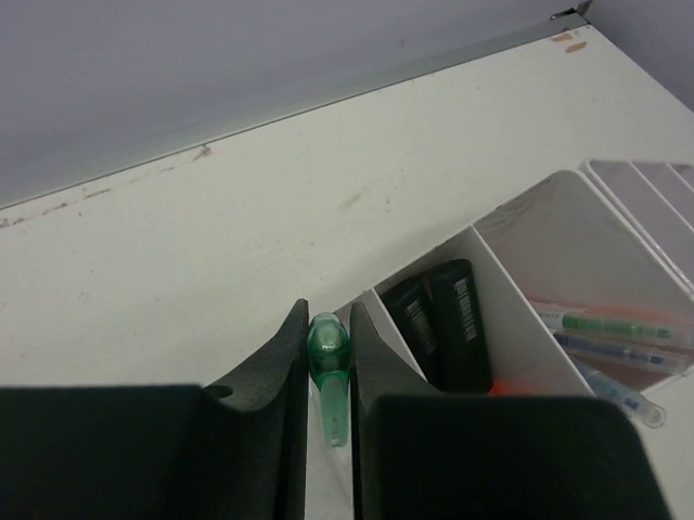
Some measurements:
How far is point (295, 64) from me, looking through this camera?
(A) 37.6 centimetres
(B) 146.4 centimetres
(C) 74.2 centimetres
A
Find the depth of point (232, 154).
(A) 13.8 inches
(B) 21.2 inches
A
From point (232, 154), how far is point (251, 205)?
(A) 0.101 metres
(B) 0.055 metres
B
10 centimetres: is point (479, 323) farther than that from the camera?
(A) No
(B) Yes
B
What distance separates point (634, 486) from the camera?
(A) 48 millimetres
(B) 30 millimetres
B
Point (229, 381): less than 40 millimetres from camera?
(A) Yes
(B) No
B
